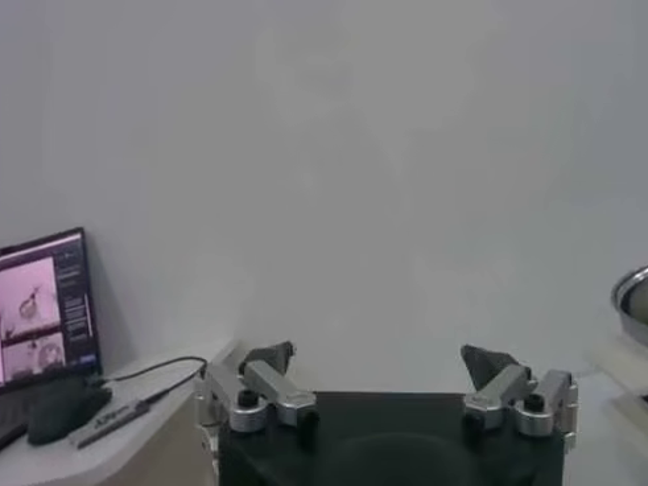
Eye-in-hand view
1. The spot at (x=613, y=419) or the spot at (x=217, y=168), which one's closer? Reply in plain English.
the spot at (x=613, y=419)
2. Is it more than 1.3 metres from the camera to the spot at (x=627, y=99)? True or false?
false
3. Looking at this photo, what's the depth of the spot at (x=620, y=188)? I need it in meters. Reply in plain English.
Roughly 0.606 metres.
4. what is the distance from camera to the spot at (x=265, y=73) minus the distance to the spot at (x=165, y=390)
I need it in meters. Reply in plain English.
Around 0.127 metres deeper.
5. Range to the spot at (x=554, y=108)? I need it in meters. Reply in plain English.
Roughly 0.615 metres from the viewpoint.
